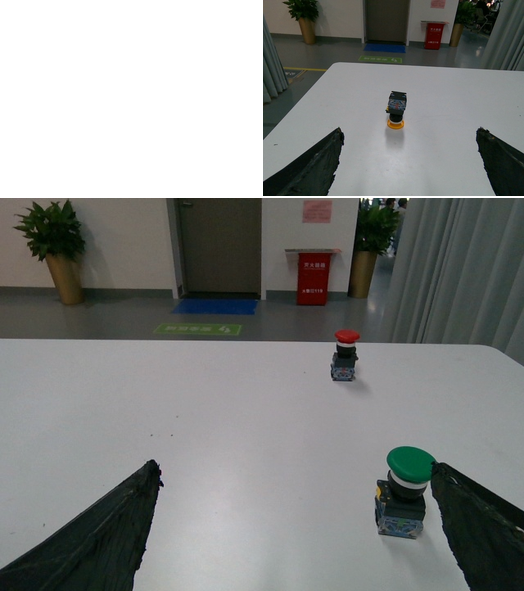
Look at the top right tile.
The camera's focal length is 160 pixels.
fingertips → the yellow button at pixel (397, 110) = 0.220 m.
